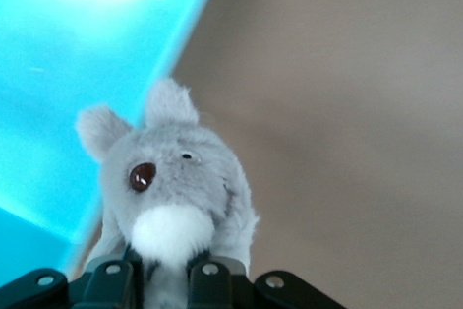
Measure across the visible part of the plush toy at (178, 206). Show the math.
Physical size ≈ 6.0 cm
Edge pixels: (100, 238), (246, 180)
Apparent size = √((246 - 100)² + (238 - 180)²) = 157 px
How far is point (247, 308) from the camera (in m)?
0.108
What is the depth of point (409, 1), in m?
0.321
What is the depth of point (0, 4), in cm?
35.0
